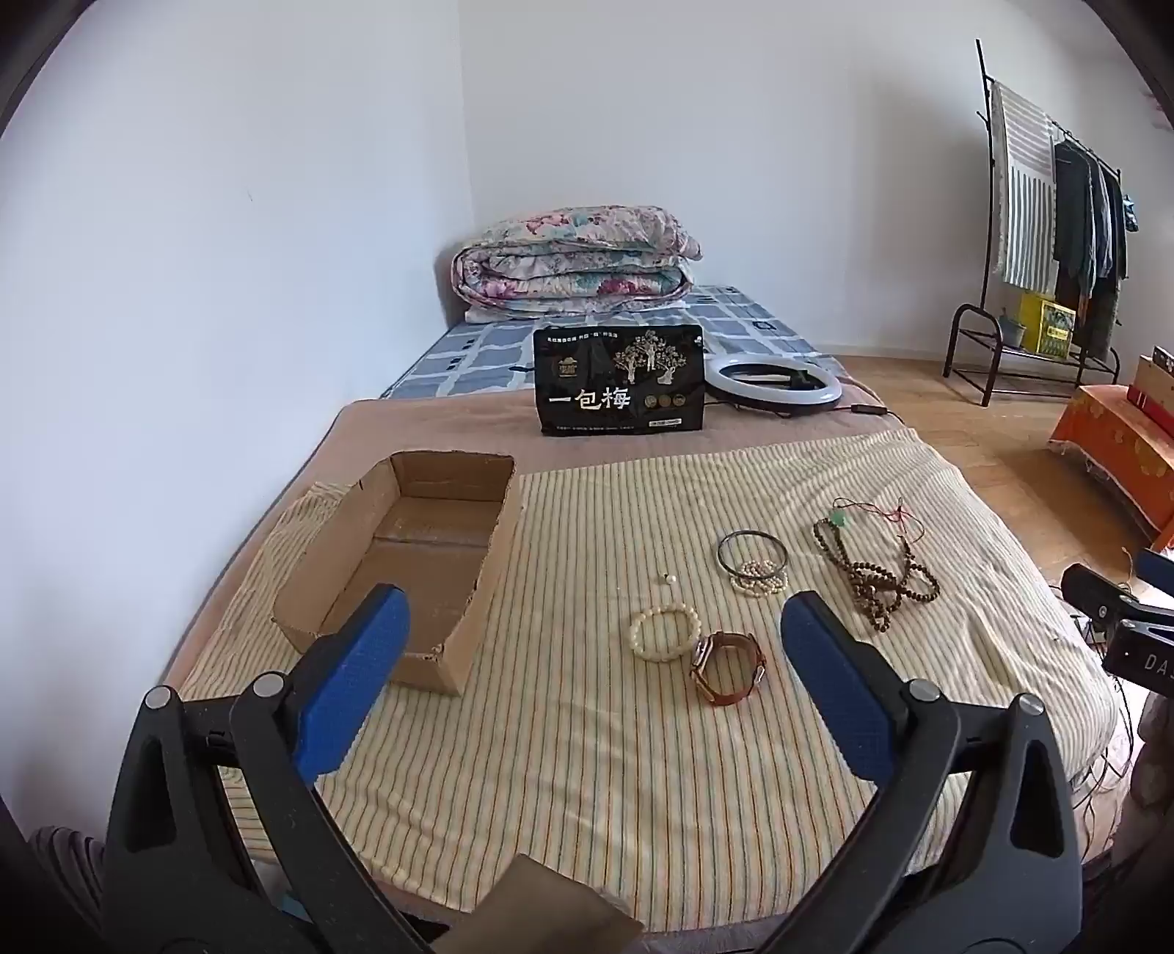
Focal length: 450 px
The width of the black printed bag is 15.2 cm.
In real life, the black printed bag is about 23.8 cm long.
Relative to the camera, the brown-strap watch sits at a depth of 31.9 cm.
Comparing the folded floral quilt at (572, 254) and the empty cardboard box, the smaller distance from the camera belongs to the empty cardboard box.
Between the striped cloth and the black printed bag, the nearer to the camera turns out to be the striped cloth.
